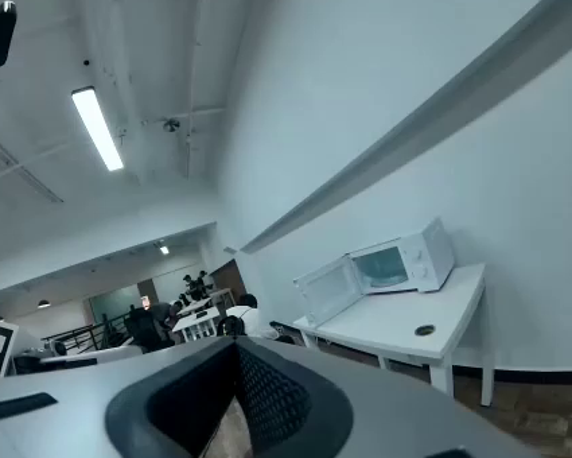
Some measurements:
Depth-wise, of the spot at x=154, y=201 and the spot at x=331, y=156, the nearer is the spot at x=331, y=156.
Depth-wise, of the spot at x=345, y=96 and the spot at x=327, y=328, the nearer is the spot at x=327, y=328.
Depth-wise, of the spot at x=263, y=236 and the spot at x=374, y=321, the nearer is the spot at x=374, y=321.
The spot at x=260, y=57 sits 147 centimetres from the camera.
A straight line from the spot at x=331, y=156 to the spot at x=374, y=321 would be 98 centimetres long.
The spot at x=260, y=57 lies at a distance from the spot at x=263, y=236 of about 206 centimetres.
Going straight from the spot at x=345, y=96 to the spot at x=327, y=328 covers 121 centimetres.
